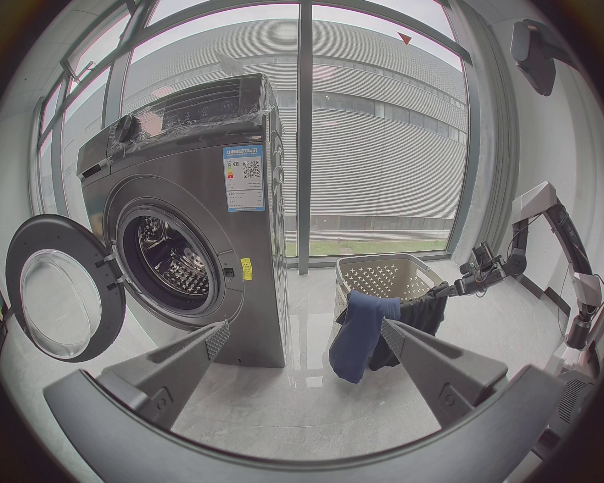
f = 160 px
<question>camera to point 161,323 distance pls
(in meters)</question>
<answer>I'd say 0.429 meters.</answer>
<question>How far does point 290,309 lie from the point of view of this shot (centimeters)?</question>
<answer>Maybe 82.6 centimeters.</answer>
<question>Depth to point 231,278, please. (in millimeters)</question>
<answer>I'd say 341 millimeters.</answer>
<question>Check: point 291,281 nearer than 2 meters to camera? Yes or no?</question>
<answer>yes</answer>
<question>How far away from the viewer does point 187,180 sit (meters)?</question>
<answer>About 0.245 meters.</answer>
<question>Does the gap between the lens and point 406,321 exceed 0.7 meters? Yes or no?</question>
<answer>no</answer>
